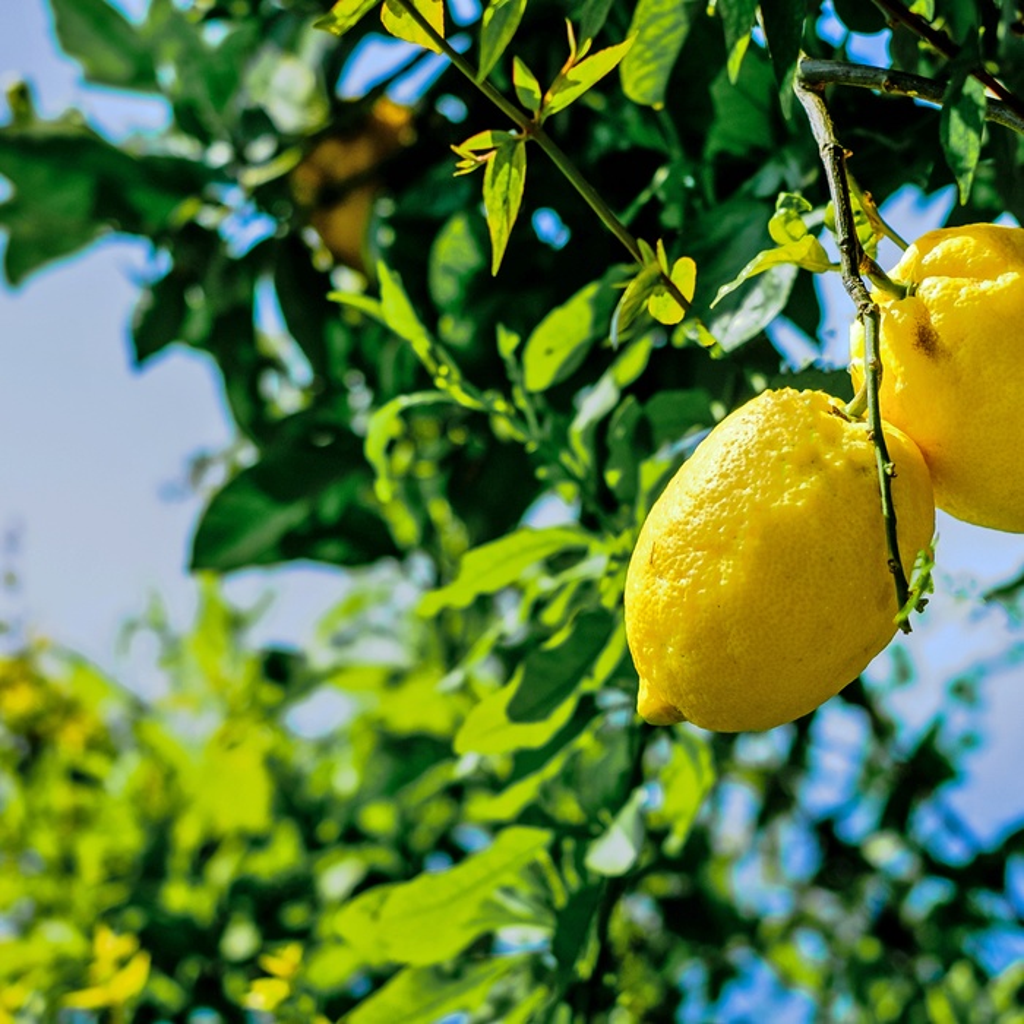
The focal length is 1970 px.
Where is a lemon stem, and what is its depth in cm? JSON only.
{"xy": [863, 312], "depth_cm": 45.4}
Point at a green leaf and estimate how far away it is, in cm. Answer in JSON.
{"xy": [441, 904], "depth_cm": 69.2}
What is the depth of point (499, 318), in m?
0.811
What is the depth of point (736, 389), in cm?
63.8
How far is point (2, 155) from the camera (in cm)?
86.3
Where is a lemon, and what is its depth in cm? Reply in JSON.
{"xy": [770, 565], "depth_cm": 48.6}
